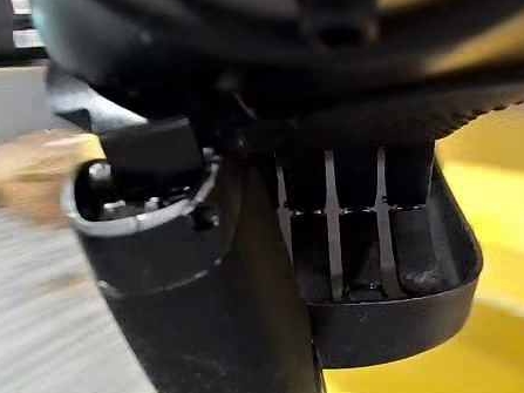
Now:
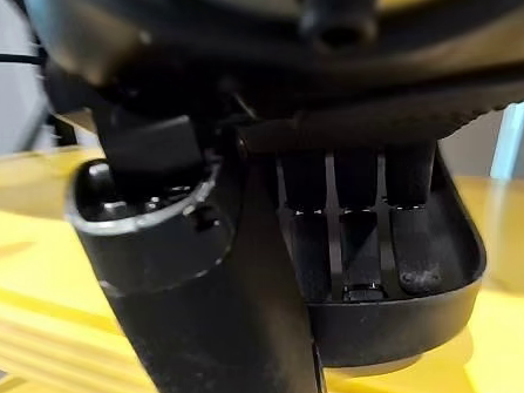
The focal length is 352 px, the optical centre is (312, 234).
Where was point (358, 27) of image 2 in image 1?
on the gripper
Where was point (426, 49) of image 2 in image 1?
on the gripper
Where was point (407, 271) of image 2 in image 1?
moved
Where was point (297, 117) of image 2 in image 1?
on the gripper
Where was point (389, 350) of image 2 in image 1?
on the gripper
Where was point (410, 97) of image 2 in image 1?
on the gripper
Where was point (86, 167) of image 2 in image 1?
on the gripper
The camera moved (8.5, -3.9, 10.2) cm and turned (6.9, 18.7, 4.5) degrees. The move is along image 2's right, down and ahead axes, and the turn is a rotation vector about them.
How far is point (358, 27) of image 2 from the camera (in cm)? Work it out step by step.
In image 1: it moves with the camera, so can't triangulate
Estimated depth ≈ 4.4 cm
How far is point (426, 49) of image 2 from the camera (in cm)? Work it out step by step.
In image 1: it moves with the camera, so can't triangulate
Estimated depth ≈ 4.8 cm
